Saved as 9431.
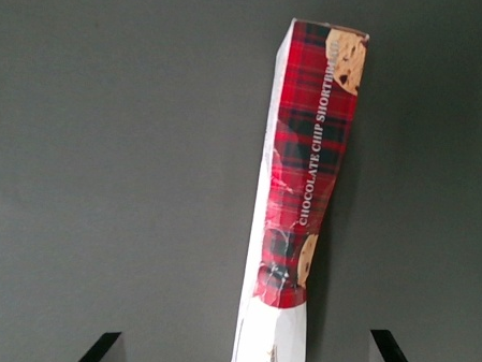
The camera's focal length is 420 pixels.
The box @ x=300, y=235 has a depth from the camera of 21.6 centimetres.
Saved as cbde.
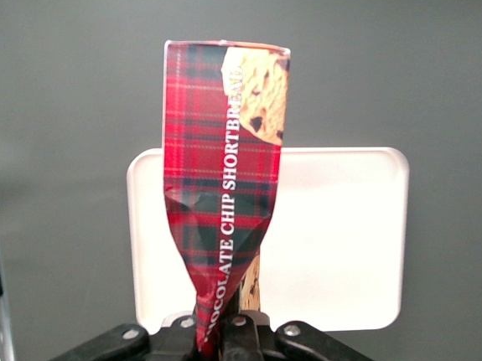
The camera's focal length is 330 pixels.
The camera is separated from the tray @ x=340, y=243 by 44.1 centimetres.
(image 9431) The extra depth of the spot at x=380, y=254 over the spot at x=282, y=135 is 8.7 centimetres.
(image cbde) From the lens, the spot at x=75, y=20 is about 40.3 centimetres away.
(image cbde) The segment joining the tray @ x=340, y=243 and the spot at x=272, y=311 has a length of 13.3 centimetres.
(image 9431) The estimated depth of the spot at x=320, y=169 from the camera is 21.2 centimetres.
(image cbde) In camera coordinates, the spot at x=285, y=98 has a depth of 9.8 centimetres.
